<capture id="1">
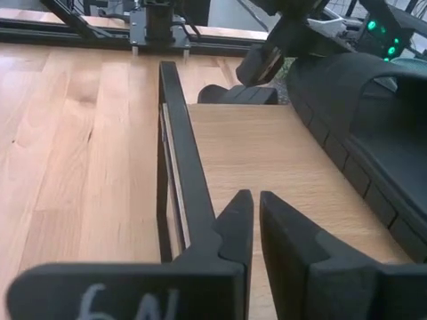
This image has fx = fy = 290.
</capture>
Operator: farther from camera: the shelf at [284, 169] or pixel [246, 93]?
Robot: Pixel [246, 93]
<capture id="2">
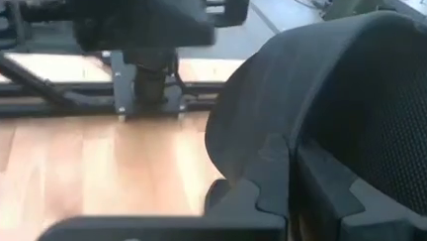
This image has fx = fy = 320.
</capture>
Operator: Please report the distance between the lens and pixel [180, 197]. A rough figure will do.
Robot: ~506 millimetres
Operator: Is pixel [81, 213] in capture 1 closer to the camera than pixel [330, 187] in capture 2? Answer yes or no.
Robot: No
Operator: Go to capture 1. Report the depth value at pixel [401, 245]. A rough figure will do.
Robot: ~154 millimetres
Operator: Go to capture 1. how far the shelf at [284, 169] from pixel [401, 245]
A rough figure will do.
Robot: ~80 millimetres
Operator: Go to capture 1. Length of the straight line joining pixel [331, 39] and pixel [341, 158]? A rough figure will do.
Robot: ~113 millimetres
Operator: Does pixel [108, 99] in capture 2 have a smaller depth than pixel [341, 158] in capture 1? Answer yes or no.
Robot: No
